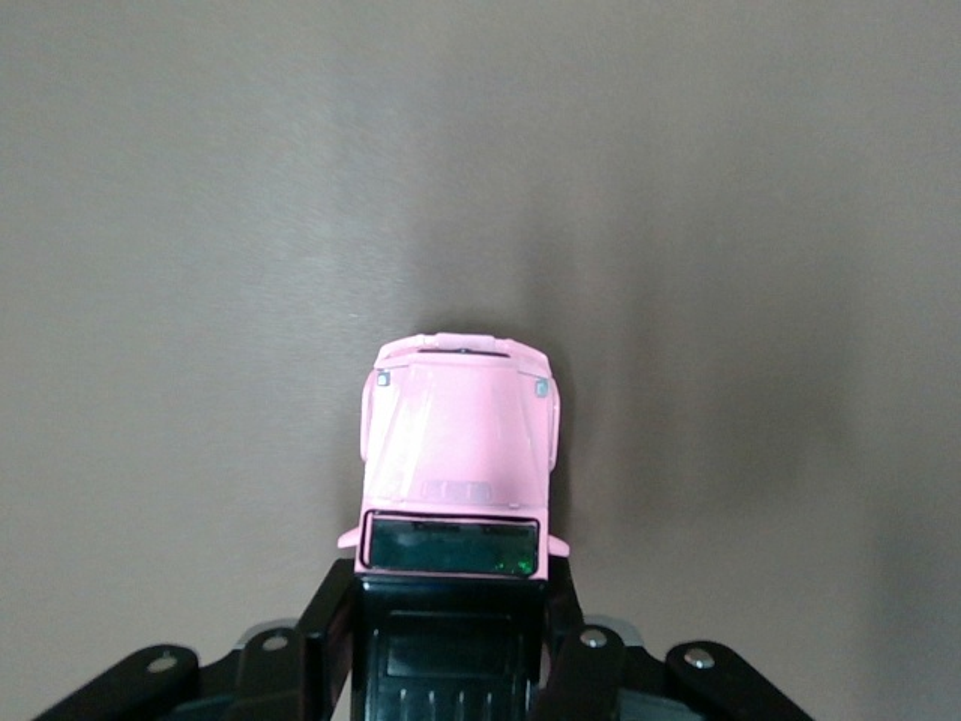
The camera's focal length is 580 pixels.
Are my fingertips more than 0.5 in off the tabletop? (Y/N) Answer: Y
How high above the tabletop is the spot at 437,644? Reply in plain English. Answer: It's 2.3 in up.
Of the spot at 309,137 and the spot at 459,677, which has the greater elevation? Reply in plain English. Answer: It's the spot at 459,677.
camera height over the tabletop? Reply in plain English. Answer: It's 7.1 in up.
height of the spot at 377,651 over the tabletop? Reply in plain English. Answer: Its height is 2.4 in.
